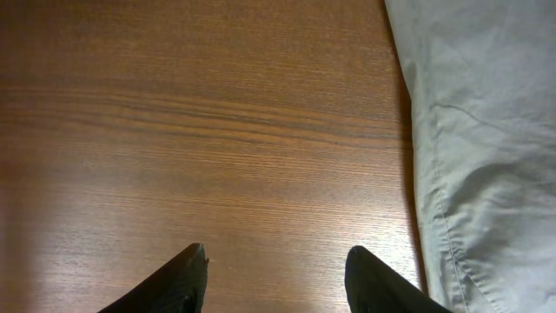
<question>Estimate depth: the point at (450,237).</question>
<answer>Maybe 0.294 m.</answer>
<question>Estimate depth: the point at (451,177).</question>
<answer>Maybe 0.289 m.</answer>
<question>Estimate depth: the point at (495,95).</question>
<answer>Maybe 0.272 m.</answer>
<question>Estimate depth: the point at (96,91).</question>
<answer>Maybe 0.271 m.</answer>
<question>Estimate depth: the point at (453,127).</question>
<answer>Maybe 0.276 m.</answer>
<question>Estimate depth: the point at (192,110).</question>
<answer>Maybe 0.275 m.</answer>
